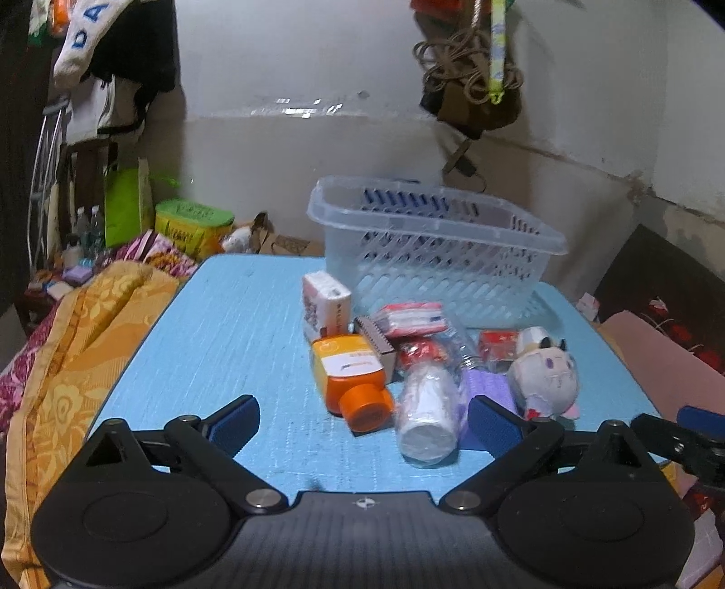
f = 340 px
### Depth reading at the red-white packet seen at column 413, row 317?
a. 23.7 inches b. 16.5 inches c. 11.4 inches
c

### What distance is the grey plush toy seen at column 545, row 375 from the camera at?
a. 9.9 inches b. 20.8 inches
a

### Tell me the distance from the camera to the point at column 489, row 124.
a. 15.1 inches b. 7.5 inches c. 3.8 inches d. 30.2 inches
d

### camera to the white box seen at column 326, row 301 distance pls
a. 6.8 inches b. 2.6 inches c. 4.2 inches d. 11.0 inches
d

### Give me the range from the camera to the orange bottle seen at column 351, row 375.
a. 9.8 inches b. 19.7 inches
a

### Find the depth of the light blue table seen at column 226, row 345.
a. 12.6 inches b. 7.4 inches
a

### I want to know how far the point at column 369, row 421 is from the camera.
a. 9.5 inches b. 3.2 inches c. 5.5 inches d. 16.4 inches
a

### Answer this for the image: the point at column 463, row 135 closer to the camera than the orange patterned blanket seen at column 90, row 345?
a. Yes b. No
b

